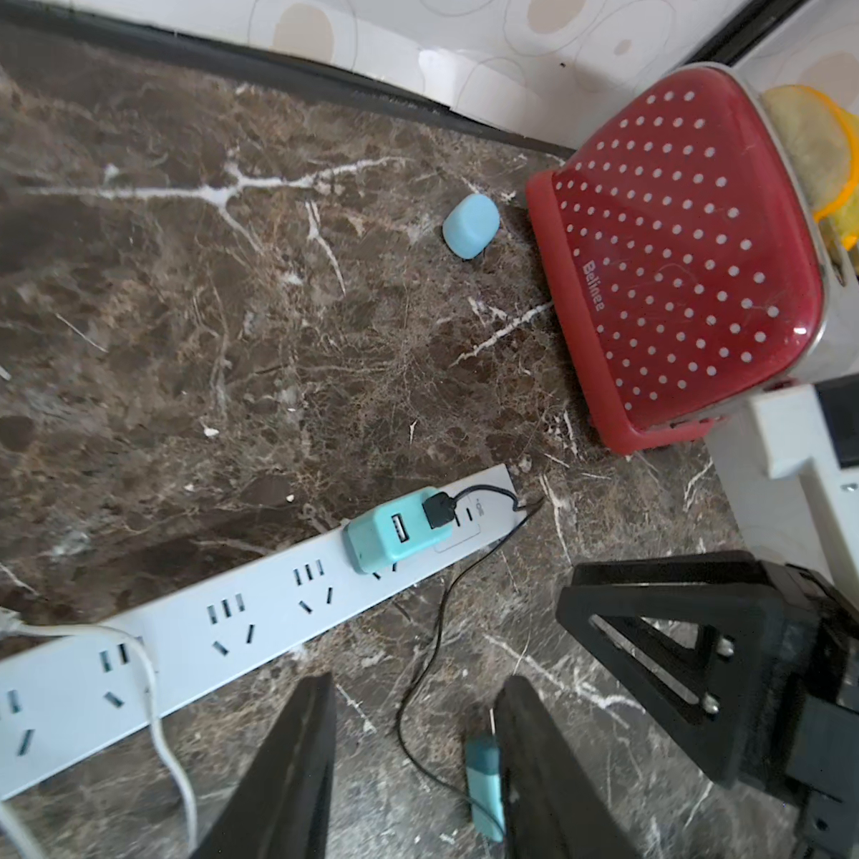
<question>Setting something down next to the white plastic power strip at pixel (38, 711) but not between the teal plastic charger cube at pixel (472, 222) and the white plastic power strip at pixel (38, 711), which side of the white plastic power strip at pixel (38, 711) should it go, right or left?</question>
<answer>left</answer>
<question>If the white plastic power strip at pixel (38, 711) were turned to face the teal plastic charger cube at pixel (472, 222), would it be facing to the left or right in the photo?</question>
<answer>right</answer>
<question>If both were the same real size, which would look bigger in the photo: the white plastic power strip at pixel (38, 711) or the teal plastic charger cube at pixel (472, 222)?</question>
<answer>the white plastic power strip</answer>
